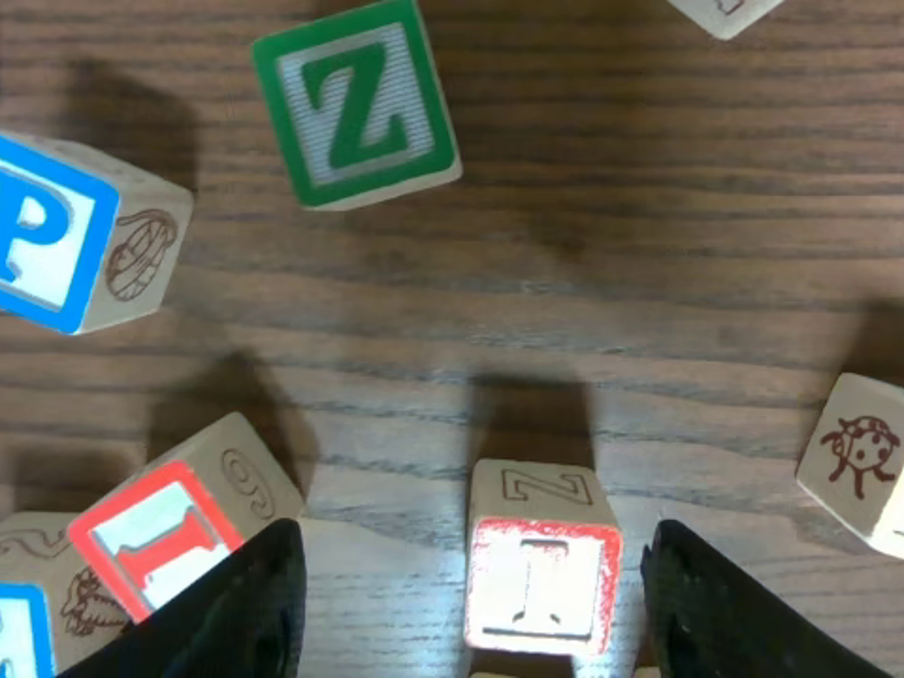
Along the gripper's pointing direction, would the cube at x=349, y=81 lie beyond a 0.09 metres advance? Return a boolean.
False
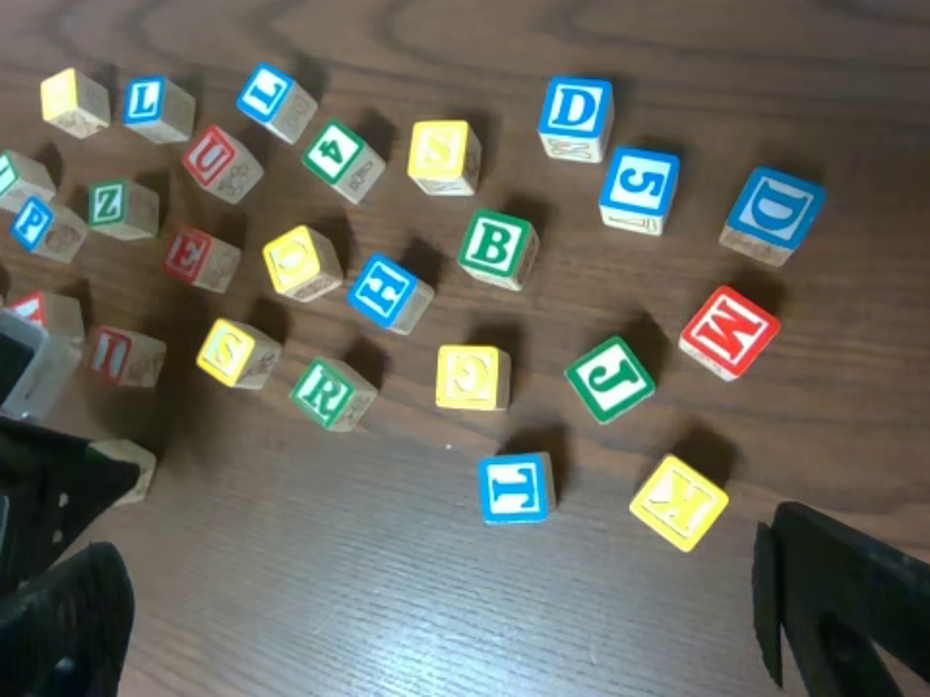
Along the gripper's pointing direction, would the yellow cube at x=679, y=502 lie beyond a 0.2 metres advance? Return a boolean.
False
